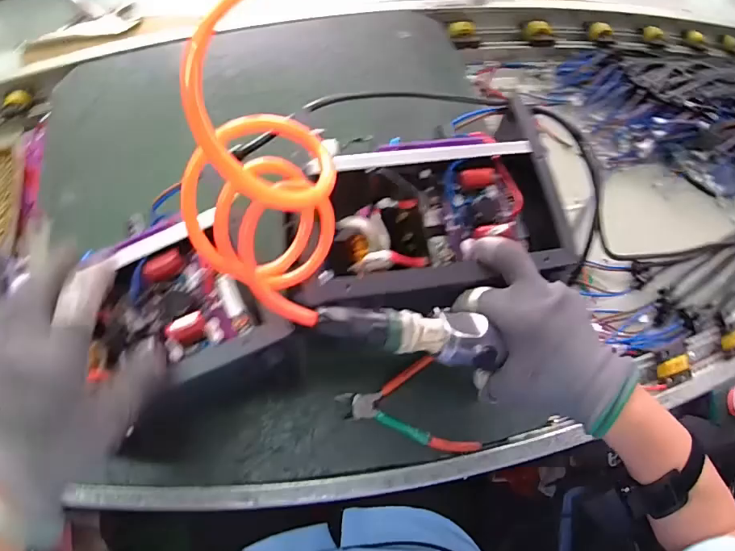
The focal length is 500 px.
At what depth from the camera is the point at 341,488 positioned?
452mm

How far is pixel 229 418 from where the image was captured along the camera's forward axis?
45.9 cm

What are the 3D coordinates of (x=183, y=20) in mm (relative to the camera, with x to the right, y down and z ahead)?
(-263, -392, 643)

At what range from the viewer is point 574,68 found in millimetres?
733

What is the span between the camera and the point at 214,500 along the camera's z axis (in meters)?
0.435

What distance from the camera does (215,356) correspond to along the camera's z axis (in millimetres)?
336

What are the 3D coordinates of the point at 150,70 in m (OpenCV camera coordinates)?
(-0.296, -0.291, 0.605)

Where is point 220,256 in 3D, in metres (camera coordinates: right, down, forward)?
(-0.088, -0.011, 0.288)

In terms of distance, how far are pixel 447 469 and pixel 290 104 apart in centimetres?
46.6

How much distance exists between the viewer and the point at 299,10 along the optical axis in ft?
2.155

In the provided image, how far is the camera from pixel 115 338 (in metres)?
0.369

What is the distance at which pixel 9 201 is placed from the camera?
0.575m

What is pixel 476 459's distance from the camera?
1.547ft

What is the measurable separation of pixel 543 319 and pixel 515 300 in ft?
0.090
